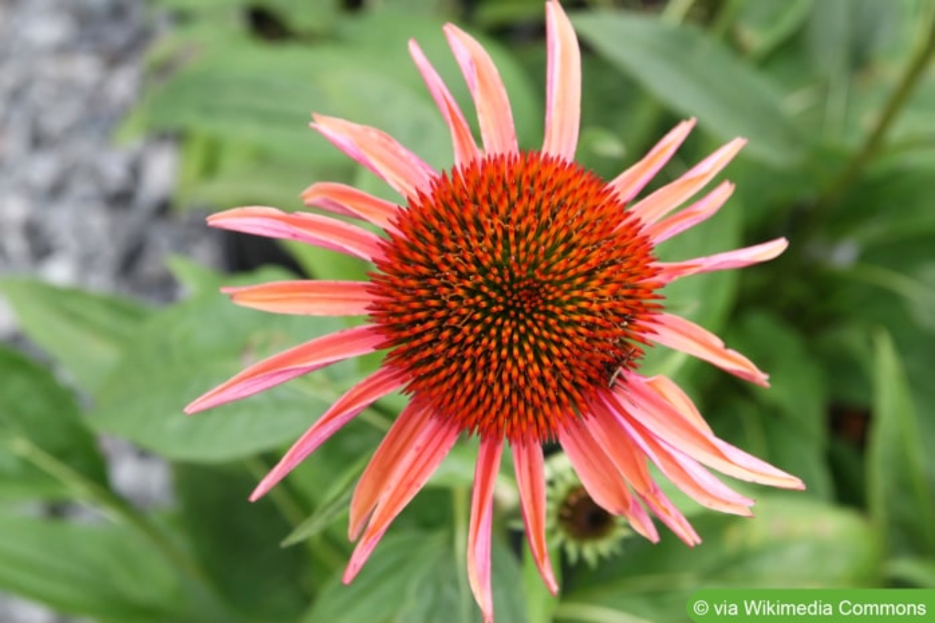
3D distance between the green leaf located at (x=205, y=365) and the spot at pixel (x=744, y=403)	13.5 centimetres
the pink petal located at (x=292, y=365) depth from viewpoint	17.6 centimetres
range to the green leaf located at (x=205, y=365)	22.5 centimetres
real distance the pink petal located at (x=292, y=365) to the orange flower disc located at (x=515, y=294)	3.0 centimetres
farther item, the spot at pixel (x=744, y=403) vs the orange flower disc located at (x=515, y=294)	the spot at pixel (x=744, y=403)
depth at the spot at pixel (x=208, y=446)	21.5 centimetres
